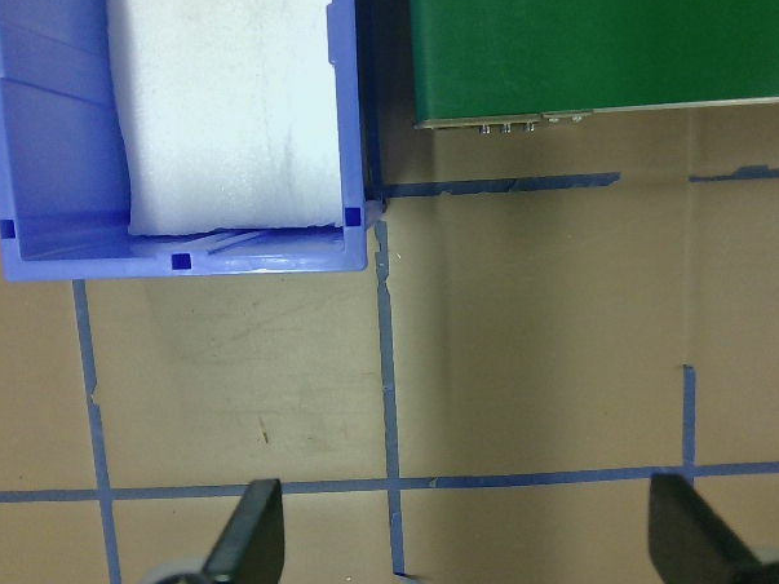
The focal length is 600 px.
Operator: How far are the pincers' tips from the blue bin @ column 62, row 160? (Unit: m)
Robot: 0.334
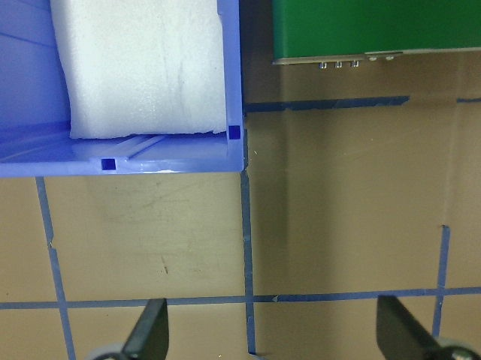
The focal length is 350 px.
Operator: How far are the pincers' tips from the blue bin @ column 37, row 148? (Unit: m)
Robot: 0.264
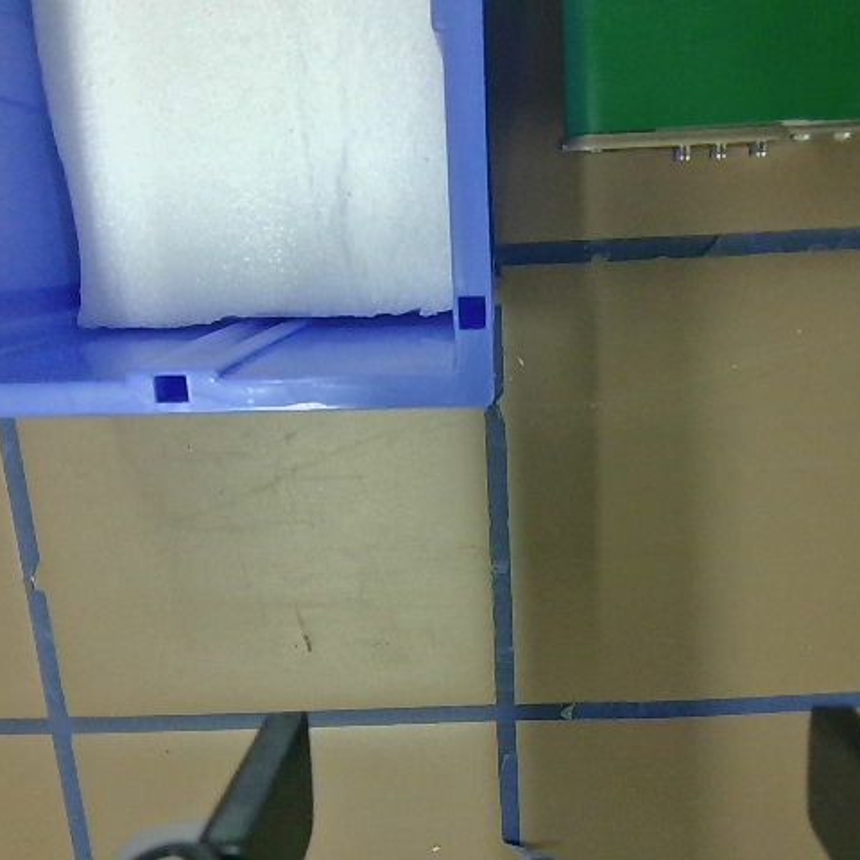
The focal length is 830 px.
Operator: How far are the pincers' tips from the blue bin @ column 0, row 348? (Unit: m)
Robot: 0.265
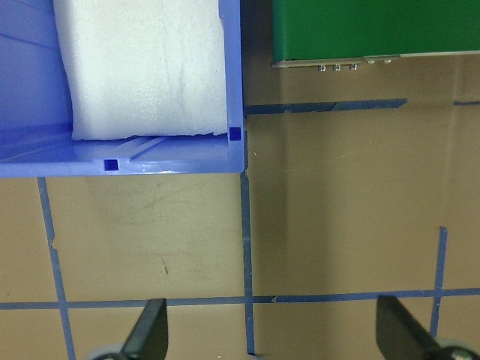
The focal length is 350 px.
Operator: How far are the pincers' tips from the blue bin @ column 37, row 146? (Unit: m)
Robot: 0.266
